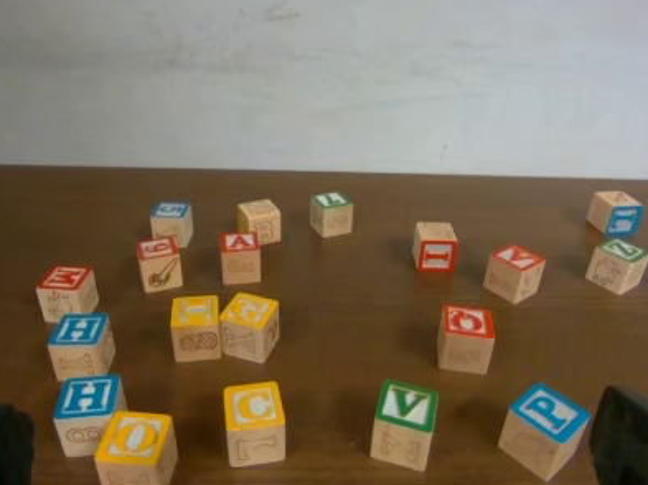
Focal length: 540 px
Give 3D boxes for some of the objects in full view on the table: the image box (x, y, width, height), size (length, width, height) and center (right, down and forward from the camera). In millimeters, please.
wooden alphabet block: [369, 379, 70, 93]; [29, 29, 31]; [43, 100, 292] mm
wooden alphabet block: [224, 381, 61, 86]; [29, 28, 31]; [-37, 99, 288] mm

